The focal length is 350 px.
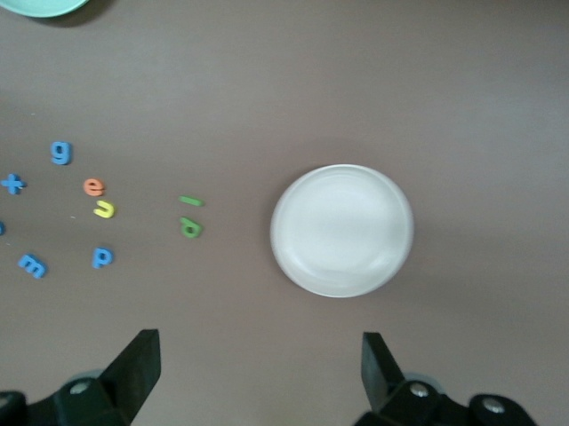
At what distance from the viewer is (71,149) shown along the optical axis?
0.49 metres

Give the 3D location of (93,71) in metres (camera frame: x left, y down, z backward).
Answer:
(0.267, -0.199, -0.472)

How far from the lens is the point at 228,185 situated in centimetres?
50.5

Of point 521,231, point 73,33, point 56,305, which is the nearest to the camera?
point 73,33

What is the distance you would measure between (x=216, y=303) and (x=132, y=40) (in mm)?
401

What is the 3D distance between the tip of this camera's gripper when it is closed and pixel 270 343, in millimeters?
423

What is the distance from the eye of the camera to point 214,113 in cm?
48.3

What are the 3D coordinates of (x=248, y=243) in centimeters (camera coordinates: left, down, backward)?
(5.8, 4.4, -52.4)

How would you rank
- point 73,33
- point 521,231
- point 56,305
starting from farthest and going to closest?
point 56,305
point 521,231
point 73,33

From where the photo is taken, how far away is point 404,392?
10.3 centimetres

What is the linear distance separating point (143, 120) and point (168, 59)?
3.55 inches

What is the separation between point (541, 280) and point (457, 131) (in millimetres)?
272

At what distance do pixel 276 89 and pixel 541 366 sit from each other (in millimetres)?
612

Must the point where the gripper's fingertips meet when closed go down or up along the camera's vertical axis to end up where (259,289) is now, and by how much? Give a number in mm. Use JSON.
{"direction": "down", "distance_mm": 59}

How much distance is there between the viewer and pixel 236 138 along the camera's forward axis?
0.49 m

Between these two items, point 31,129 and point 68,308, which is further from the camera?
point 68,308

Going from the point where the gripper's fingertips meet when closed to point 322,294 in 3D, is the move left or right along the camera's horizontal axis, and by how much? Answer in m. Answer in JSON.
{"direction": "right", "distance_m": 0.064}

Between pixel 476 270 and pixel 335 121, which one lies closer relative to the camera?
pixel 335 121

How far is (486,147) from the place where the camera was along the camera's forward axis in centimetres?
48.9

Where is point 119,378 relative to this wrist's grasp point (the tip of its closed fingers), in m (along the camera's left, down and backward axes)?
(0.045, -0.005, 0.051)

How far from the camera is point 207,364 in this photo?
570 millimetres

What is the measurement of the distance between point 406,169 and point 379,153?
48 millimetres

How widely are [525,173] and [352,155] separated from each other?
10.03 inches

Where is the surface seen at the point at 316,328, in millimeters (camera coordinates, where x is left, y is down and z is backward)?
(-47, 184, -553)

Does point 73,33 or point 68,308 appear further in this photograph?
point 68,308

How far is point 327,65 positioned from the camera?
0.47m

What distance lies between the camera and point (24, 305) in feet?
1.81
